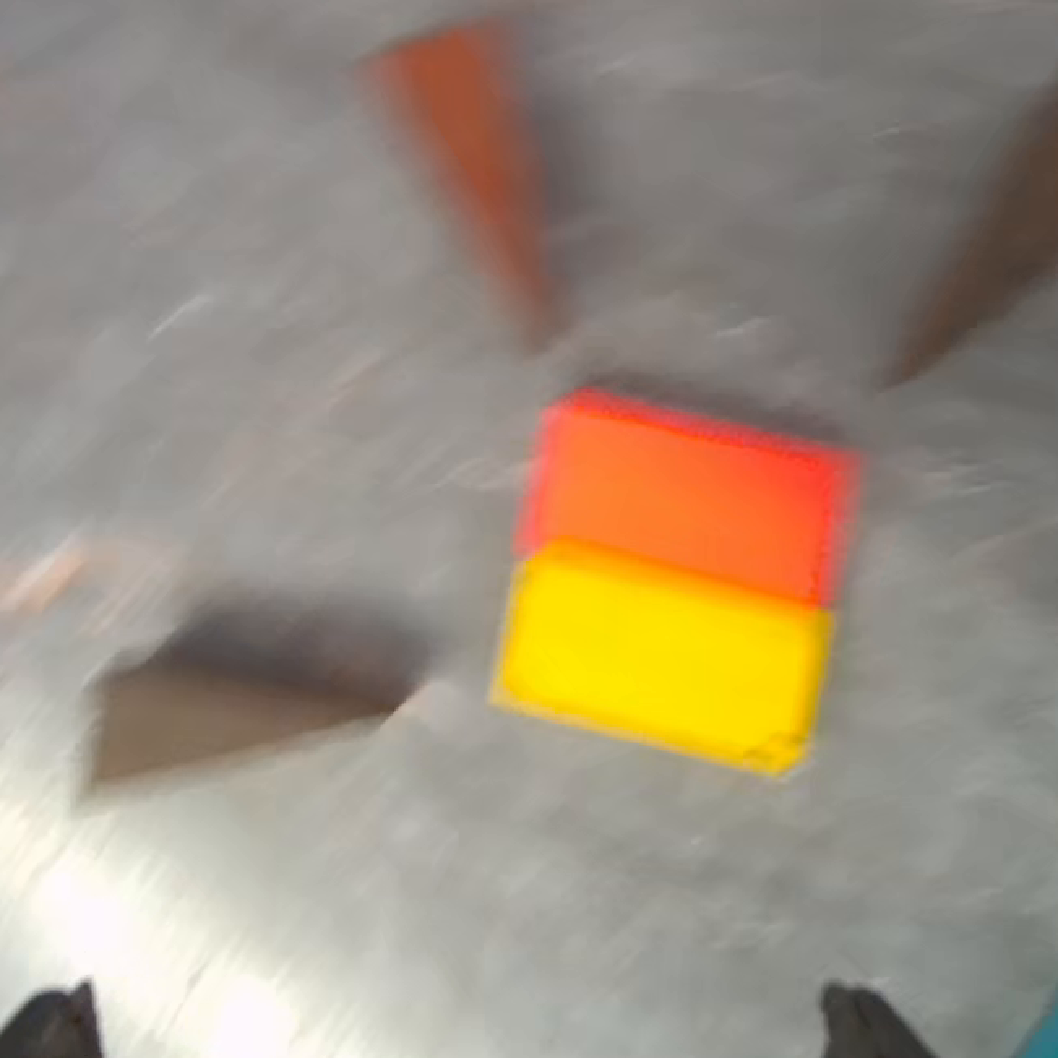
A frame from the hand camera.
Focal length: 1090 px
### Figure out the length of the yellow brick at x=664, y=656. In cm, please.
6.1 centimetres

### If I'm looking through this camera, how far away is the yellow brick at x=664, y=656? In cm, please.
21.5 centimetres

